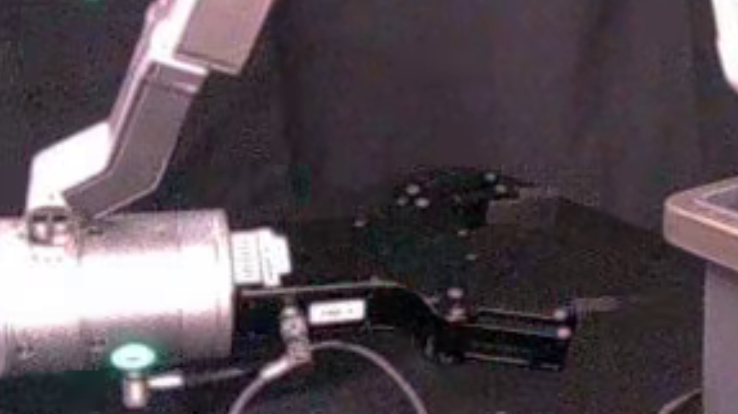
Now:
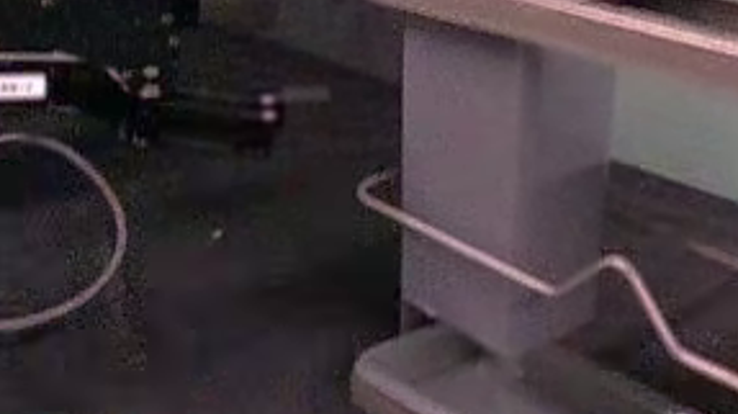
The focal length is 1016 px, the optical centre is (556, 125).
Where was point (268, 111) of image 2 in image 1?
[562, 328]
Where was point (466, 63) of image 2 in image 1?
out of view
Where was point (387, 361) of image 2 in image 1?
out of view
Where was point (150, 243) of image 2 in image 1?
out of view
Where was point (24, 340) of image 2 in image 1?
out of view
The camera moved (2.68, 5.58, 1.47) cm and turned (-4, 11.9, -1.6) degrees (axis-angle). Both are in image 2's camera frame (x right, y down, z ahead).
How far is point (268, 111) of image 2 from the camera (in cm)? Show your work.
Match in image 1: (562, 328)
Lens distortion: small
Without the rotation = (562, 328) rotated by (4, -11.9, 1.6) degrees = (344, 255)
Parallax in y = 255 − 111 = 144 px
Pixels from centre = 255 − 125 = 130 px
Depth = (focal length × move down − pixels from centre × move ahead) ÷ parallax = (1016 × 5.58 − 130 × 1.47) ÷ 144 = (5669.28 − 191.1) ÷ 144 = 5478.18 ÷ 144 = 38.0 cm
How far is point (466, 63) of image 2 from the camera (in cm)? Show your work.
Match in image 1: out of view, so can't triangulate
Estimated depth ≈ 30.8 cm
